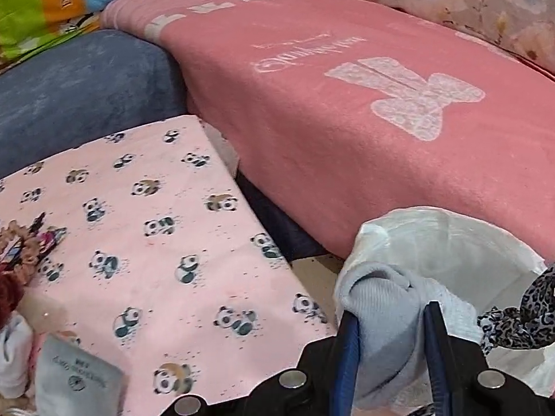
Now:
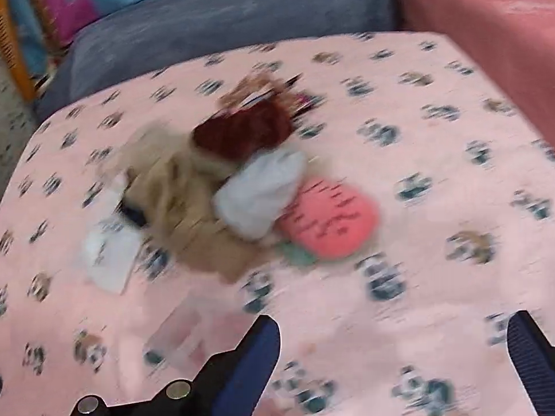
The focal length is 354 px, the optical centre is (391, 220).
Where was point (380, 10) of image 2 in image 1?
[161, 82]
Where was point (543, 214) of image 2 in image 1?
[247, 328]
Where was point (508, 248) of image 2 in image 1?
[207, 375]
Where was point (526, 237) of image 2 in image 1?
[226, 359]
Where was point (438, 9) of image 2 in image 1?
[205, 77]
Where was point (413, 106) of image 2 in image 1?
[138, 223]
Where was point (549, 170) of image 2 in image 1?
[262, 271]
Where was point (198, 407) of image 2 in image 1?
on the gripper
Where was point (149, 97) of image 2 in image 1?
out of view
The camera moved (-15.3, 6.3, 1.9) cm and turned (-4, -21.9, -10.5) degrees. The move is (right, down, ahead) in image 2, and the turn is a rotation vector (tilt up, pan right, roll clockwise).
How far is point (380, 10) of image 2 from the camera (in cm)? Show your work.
Match in image 1: (161, 82)
Lens distortion: too large to triangulate
Estimated depth ≈ 69.9 cm
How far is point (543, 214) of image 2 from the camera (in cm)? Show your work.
Match in image 1: (247, 328)
Lens distortion: too large to triangulate
Estimated depth ≈ 28.4 cm
